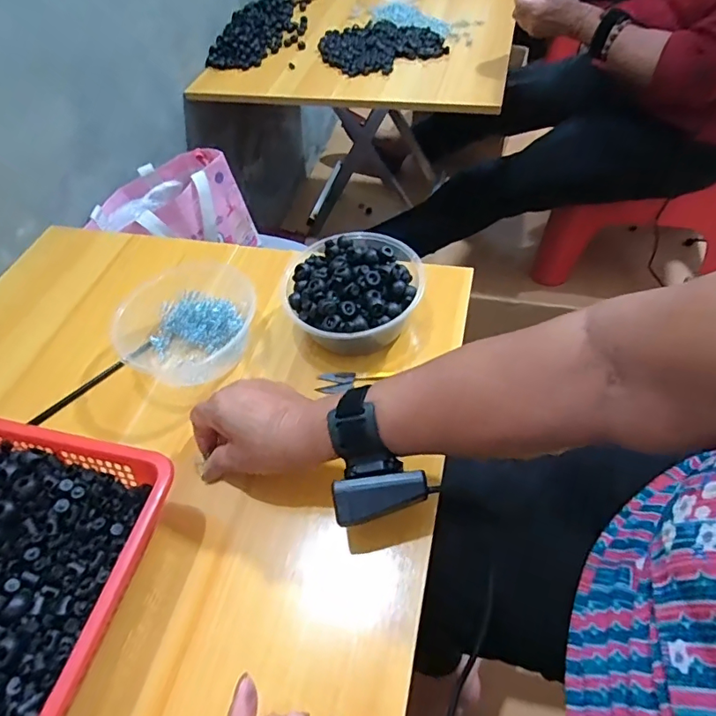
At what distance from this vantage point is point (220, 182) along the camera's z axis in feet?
2.597

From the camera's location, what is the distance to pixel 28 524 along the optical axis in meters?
0.378

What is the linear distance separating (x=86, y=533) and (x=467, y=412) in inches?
11.71

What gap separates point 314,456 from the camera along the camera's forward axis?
14.63 inches

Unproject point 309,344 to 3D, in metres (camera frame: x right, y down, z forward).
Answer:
(-0.051, -0.016, 0.519)

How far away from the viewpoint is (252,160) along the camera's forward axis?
123.2cm

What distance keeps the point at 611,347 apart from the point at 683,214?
2.845ft

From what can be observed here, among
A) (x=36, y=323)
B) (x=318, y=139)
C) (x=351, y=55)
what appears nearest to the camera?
(x=36, y=323)

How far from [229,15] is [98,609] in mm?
1099

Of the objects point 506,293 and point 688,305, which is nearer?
point 688,305

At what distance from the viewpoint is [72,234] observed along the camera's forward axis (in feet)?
2.186

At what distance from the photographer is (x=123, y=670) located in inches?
14.49

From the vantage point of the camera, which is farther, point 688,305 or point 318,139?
point 318,139

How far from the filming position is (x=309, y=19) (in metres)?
1.042

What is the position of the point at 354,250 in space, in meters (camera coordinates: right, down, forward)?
(-0.004, -0.113, 0.512)

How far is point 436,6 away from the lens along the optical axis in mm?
1161

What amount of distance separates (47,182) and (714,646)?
32.44 inches

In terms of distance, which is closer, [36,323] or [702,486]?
[702,486]

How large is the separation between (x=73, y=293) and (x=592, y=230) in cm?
97.3

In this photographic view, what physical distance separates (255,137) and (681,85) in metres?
0.917

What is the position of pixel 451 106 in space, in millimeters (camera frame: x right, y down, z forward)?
(157, -423, 811)

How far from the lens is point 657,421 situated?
28.3 cm

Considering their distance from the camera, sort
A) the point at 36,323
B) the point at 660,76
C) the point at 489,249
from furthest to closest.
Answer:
the point at 489,249 > the point at 660,76 > the point at 36,323
